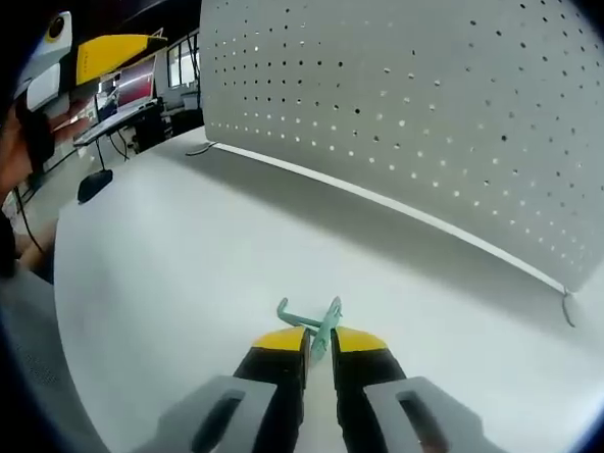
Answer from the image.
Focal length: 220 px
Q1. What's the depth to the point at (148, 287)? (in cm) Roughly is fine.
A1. 15 centimeters

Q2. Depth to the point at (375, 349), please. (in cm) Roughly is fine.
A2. 7 centimeters

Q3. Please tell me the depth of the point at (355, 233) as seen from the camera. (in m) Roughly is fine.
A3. 0.21 meters

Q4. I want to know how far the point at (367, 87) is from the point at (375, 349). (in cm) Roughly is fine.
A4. 22 centimeters

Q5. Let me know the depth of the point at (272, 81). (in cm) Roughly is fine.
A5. 24 centimeters

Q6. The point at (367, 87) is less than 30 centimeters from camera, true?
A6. yes

